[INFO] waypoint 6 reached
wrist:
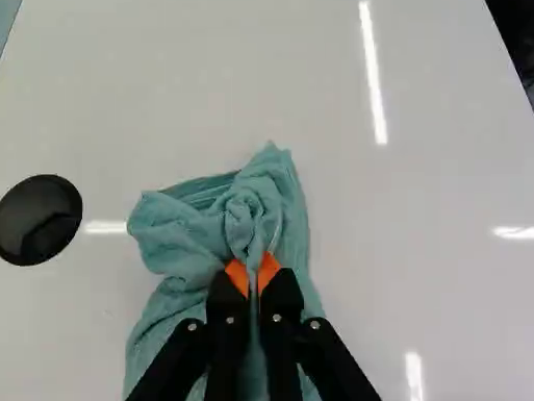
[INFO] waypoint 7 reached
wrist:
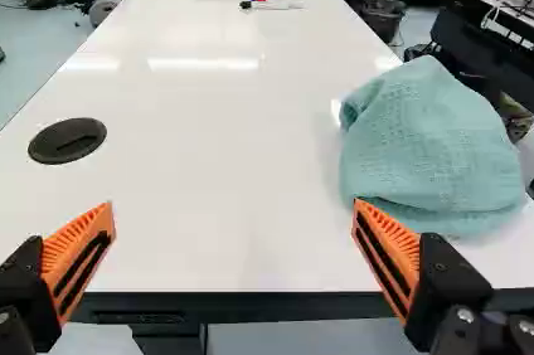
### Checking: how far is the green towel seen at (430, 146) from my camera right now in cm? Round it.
About 27 cm

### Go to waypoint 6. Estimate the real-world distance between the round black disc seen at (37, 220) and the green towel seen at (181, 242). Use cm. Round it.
About 17 cm

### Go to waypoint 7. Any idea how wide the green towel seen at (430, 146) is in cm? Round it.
About 17 cm

